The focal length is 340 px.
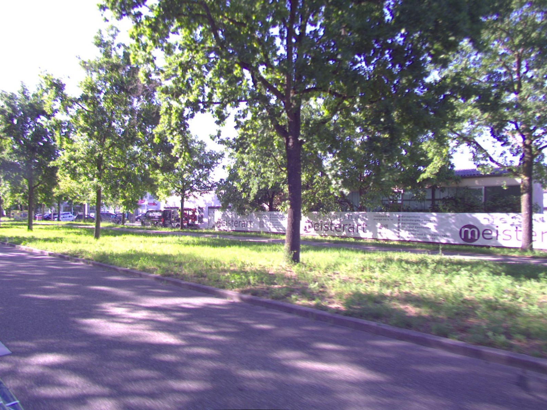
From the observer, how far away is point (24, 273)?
8.31 m

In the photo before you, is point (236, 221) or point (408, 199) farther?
point (236, 221)

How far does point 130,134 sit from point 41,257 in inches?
257

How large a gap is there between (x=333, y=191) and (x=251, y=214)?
64.2 ft

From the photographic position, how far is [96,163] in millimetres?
16333

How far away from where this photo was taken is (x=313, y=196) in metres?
23.5

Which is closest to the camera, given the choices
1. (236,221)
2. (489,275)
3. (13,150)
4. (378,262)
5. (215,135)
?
(489,275)

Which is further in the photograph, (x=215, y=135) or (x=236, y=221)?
(x=236, y=221)

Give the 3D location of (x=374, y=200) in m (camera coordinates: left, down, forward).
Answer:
(-5.84, -0.26, 20.12)

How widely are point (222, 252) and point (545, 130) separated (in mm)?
13079

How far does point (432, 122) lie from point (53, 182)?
79.5ft

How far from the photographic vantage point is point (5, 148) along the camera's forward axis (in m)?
25.2

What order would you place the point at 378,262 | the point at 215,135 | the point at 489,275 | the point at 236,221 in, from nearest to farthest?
the point at 489,275 → the point at 378,262 → the point at 215,135 → the point at 236,221

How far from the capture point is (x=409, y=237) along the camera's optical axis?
1978 centimetres

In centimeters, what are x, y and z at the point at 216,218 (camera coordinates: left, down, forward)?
(527, 124, 3099)

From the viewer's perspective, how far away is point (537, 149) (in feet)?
47.8

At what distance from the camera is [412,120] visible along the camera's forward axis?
8.57 m

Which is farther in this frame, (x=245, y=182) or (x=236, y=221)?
(x=236, y=221)

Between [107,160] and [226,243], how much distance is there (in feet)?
23.0

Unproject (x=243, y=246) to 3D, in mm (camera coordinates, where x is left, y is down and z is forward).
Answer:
(1227, 1662, 13973)

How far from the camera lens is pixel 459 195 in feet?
73.8

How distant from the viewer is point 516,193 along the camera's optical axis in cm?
2100

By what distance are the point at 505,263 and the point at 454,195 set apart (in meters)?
14.3
